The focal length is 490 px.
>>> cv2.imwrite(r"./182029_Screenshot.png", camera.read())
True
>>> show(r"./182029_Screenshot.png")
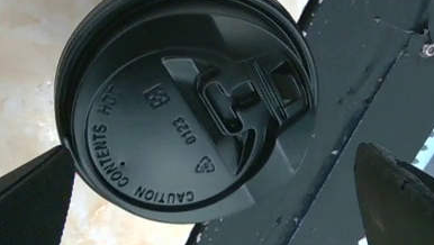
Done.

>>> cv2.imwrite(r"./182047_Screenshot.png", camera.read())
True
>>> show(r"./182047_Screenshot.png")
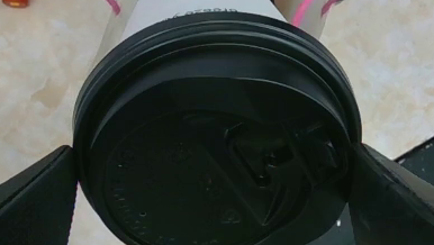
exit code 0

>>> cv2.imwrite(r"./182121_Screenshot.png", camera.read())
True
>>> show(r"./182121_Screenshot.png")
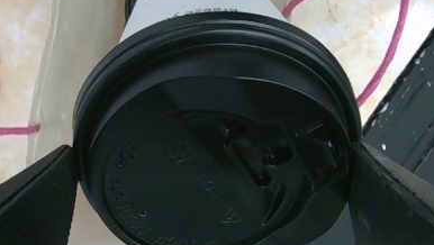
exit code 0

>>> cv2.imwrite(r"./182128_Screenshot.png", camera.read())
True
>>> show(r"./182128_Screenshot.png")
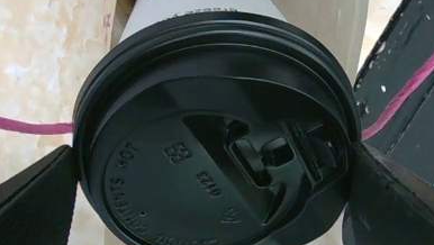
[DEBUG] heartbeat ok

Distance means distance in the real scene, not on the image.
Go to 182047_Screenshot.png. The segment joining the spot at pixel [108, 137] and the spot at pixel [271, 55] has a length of 5 cm.
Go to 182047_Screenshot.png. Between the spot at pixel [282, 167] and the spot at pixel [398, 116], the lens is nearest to the spot at pixel [282, 167].
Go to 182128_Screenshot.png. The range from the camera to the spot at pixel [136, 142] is 13 cm.
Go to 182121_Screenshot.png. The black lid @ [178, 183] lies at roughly 14 cm from the camera.
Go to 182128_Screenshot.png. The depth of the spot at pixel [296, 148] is 14 cm.
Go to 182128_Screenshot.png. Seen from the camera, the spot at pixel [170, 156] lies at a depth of 14 cm.
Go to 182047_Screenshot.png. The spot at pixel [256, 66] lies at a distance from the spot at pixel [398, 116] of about 48 cm.
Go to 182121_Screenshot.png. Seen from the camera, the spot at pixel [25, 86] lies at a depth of 53 cm.
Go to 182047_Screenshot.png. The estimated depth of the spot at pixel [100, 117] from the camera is 13 cm.
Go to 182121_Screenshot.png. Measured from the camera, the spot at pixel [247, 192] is 15 cm away.
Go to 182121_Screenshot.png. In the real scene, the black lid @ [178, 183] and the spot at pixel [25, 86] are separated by 44 cm, point to point.
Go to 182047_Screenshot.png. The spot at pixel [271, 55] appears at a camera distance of 13 cm.
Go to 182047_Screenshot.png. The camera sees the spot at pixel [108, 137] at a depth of 13 cm.
